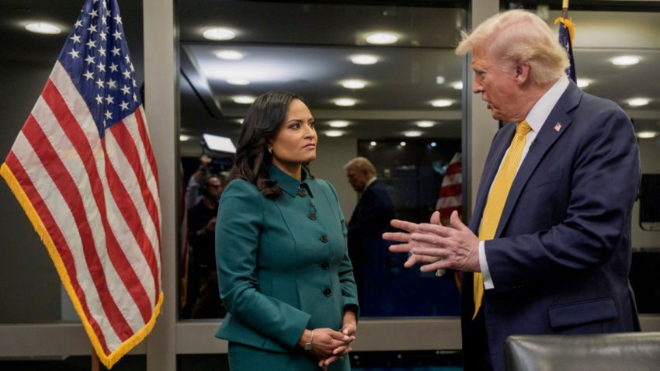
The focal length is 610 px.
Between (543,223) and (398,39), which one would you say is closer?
(543,223)

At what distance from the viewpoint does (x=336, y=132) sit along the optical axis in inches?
128

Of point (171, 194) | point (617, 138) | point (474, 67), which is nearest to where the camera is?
point (617, 138)

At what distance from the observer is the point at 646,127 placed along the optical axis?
330 centimetres

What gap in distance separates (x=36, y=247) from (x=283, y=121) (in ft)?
5.95

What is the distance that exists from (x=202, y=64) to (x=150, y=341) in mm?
1416

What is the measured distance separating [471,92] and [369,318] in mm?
1285

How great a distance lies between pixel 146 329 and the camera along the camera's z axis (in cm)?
256

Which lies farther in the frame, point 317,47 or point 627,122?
point 317,47

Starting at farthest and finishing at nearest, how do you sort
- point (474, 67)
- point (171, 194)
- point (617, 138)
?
point (171, 194) > point (474, 67) > point (617, 138)

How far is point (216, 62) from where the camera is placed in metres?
3.19

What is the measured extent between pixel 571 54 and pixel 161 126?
76.2 inches

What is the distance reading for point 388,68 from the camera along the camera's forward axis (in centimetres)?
328

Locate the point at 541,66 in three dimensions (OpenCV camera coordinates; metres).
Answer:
(0.58, -0.33, 1.67)

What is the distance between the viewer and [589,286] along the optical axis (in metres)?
1.56

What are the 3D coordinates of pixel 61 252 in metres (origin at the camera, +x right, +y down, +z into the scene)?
(-1.05, 0.26, 2.40)

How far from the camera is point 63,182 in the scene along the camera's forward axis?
2.40 meters

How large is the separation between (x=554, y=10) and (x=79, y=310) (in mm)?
2719

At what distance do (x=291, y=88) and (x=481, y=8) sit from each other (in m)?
1.05

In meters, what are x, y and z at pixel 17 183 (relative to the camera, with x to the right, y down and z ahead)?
(-1.19, -0.01, 2.34)

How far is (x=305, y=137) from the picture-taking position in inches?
76.2

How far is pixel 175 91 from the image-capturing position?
3.01 metres

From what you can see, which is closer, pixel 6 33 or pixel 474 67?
pixel 474 67
